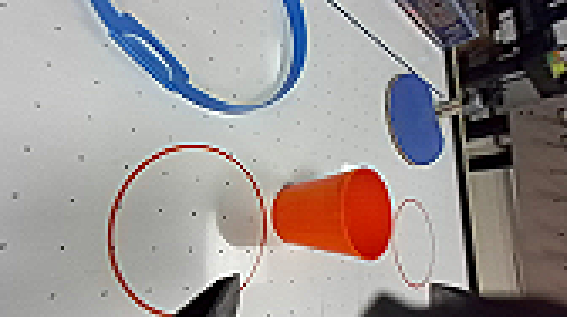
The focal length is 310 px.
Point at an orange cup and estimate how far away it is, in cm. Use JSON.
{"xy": [332, 214], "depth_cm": 21.5}
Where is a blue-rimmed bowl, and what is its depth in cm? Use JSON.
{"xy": [210, 59], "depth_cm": 25.7}
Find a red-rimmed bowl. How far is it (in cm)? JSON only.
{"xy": [180, 224], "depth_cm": 21.7}
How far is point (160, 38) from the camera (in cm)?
22.9
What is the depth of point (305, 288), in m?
0.284
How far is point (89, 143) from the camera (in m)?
0.187
